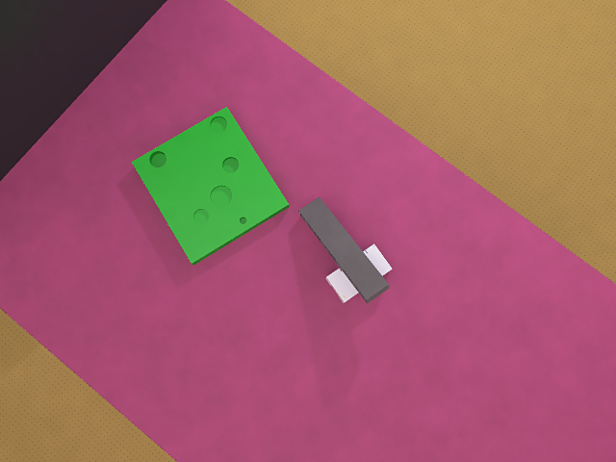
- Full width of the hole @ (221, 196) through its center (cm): 4
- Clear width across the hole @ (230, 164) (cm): 3
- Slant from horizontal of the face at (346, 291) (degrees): 0
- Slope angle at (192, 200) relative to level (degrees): 0
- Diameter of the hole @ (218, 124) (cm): 3
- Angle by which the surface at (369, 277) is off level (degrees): 17
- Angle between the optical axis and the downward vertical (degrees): 10
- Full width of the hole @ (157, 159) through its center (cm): 3
